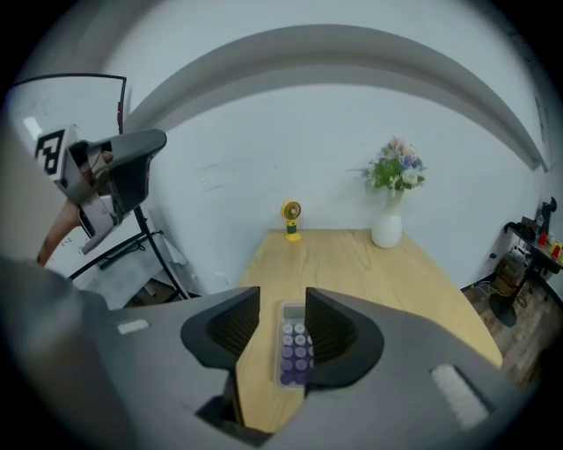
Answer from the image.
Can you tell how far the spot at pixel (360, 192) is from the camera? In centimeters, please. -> 47.6 centimeters
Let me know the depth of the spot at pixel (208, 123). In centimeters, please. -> 45.2 centimeters
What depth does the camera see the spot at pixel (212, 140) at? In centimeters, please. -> 48.0 centimeters
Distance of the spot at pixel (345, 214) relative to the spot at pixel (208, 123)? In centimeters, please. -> 71.1 centimeters
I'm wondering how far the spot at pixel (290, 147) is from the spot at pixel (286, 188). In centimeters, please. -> 15.9 centimeters
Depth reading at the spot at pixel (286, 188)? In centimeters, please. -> 51.8 centimeters
